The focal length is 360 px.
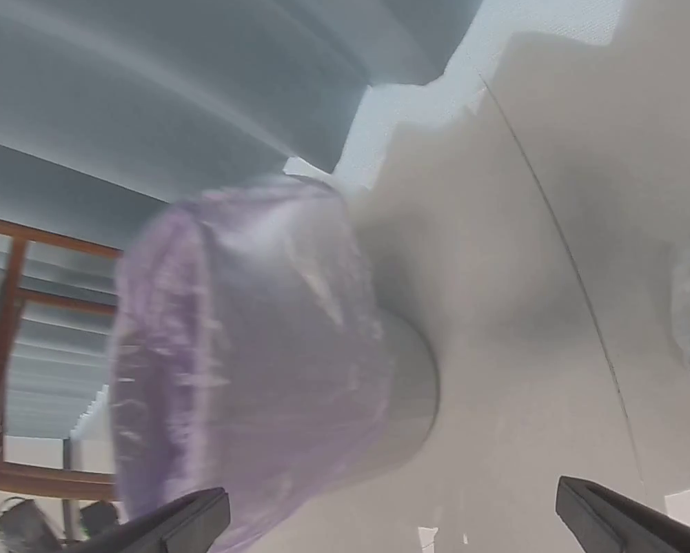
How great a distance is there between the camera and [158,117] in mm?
461

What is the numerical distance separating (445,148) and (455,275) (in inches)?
5.99

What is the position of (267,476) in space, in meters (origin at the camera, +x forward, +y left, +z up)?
(0.159, 0.040, -0.096)

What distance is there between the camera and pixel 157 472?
0.239m

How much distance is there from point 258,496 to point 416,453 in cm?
20.3

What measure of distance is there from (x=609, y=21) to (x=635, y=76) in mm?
85

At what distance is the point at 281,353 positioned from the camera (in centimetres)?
16.4

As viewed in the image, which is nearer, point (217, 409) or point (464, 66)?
point (217, 409)

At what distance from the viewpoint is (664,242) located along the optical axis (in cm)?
20.2

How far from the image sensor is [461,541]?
250 mm

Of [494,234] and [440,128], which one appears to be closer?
[494,234]

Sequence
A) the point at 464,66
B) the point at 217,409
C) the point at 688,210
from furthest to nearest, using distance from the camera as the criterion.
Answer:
the point at 464,66 → the point at 688,210 → the point at 217,409

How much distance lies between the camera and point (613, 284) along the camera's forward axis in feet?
0.741

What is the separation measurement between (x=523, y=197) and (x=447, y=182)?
9.2 centimetres

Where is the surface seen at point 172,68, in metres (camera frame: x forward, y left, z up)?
(0.330, 0.179, 0.213)

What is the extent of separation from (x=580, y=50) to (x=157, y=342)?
1.625ft

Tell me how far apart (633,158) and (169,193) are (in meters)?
0.572

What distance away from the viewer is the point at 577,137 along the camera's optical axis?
0.275 meters

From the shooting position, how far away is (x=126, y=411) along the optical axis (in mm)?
272

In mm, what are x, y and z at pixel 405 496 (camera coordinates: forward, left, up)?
(307, -55, -214)

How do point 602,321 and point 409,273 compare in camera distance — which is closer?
point 602,321

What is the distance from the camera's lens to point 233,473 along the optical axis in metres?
0.148

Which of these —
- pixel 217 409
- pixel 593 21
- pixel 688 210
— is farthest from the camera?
pixel 593 21
